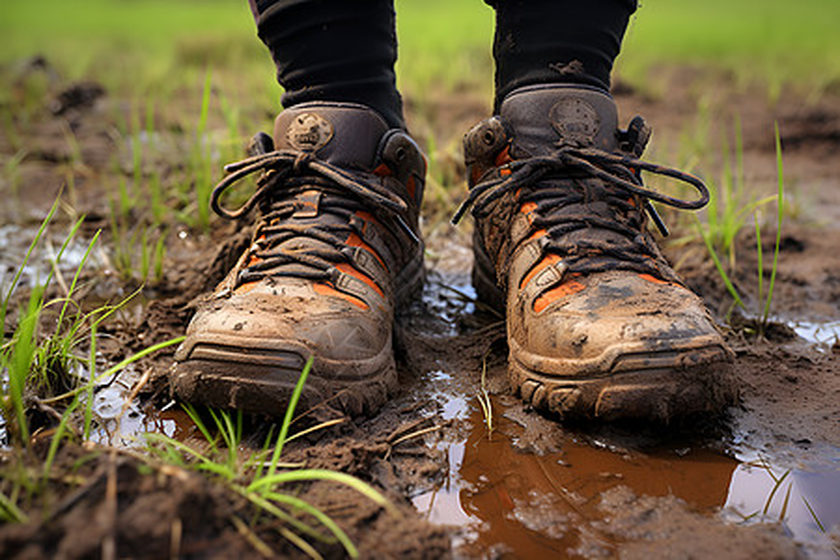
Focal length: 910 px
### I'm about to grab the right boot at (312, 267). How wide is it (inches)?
4.7 in

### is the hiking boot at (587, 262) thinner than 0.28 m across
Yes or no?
yes

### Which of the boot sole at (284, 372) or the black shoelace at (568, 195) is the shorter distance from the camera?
the boot sole

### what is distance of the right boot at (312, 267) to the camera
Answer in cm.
49.5 cm

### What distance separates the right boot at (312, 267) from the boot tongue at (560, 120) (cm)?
16.4 cm

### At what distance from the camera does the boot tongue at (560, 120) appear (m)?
0.518 m

